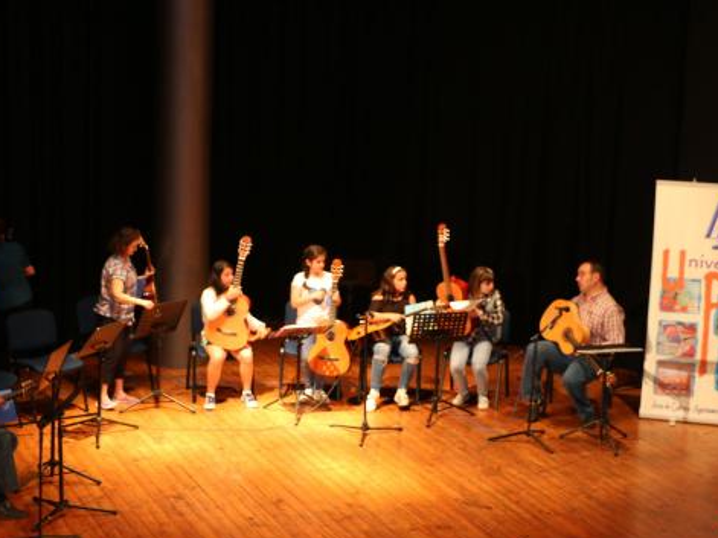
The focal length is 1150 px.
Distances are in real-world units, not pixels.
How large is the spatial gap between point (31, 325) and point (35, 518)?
2.16 meters

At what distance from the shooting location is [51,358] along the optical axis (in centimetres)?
627

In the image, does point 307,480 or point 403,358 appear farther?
point 403,358

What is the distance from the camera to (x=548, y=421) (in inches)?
344

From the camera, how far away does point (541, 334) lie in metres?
8.48

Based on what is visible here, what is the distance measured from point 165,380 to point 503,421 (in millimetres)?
2921

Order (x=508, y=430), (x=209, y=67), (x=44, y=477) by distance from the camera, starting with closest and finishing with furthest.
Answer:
(x=44, y=477) < (x=508, y=430) < (x=209, y=67)

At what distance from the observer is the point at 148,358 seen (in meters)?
9.09

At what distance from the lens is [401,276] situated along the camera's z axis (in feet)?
28.9

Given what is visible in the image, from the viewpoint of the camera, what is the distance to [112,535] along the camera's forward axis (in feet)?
20.4

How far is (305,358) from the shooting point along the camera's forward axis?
9035 mm

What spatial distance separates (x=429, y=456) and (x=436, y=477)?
0.43m

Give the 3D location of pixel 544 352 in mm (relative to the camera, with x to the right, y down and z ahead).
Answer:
(1402, 632, 8691)

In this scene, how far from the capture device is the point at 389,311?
8.82 meters

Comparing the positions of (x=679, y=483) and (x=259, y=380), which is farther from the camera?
(x=259, y=380)

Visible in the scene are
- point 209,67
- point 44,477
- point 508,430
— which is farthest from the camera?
point 209,67

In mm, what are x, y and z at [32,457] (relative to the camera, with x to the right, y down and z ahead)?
(-2138, 1239, 7490)

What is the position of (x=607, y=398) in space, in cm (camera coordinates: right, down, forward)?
(187, 97, 867)

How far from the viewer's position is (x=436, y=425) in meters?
8.52

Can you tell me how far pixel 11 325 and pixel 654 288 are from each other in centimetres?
474

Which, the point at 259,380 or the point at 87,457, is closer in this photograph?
the point at 87,457

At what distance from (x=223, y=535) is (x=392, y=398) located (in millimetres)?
3180

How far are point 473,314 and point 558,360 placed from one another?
74cm
